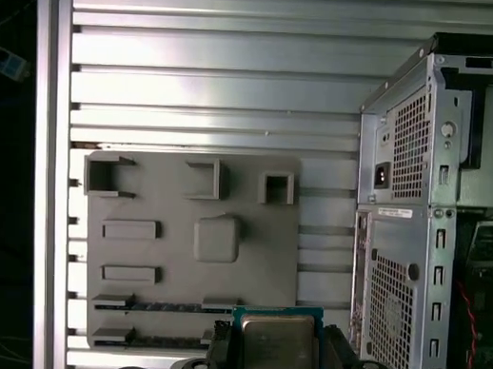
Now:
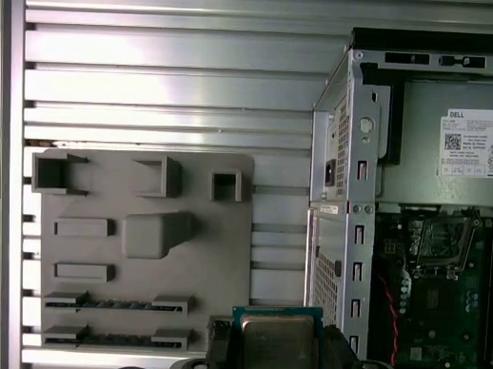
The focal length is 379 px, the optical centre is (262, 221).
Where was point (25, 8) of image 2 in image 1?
[72, 10]
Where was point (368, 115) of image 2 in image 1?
[451, 120]
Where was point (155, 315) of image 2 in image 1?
[202, 317]
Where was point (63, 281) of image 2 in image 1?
[110, 284]
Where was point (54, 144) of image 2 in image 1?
[99, 146]
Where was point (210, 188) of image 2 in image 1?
[262, 191]
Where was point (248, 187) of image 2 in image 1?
[297, 190]
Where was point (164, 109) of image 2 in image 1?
[211, 111]
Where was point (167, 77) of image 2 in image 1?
[216, 79]
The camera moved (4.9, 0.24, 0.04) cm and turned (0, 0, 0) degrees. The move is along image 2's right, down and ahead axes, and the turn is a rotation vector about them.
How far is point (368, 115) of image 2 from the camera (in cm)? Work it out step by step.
In image 1: (451, 120)
Lens distortion: small
With the camera's turn undone = (451, 120) rotated by (0, 0, 0) degrees = (451, 120)
Parallax in x = 451 - 368 = 83 px
Pixels from centre = 451 - 262 = 189 px
Depth = (focal length * move right - pixels from centre * move ahead) / parallax = (379 * 4.9 - 189 * 0.04) / 83 = (1857.1 - 7.56) / 83 = 1849.54 / 83 = 22.3 cm
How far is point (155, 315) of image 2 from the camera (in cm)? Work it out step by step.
In image 1: (202, 317)
Lens distortion: small
With the camera's turn undone = (202, 317) rotated by (0, 0, 0) degrees = (202, 317)
Parallax in x = 202 - 155 = 47 px
Pixels from centre = 202 - 262 = -60 px
Depth = (focal length * move right - pixels from centre * move ahead) / parallax = (379 * 4.9 - (-60) * 0.04) / 47 = (1857.1 - (-2.4)) / 47 = 1859.5 / 47 = 39.6 cm
